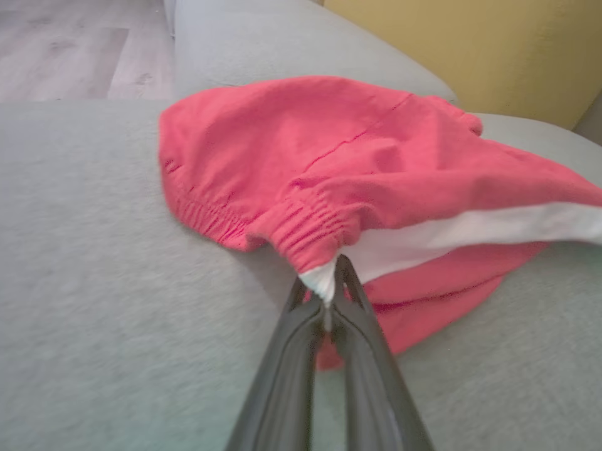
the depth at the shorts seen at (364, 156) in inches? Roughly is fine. 6
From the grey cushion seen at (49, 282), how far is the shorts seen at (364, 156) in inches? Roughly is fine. 6
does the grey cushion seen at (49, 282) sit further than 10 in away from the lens No.
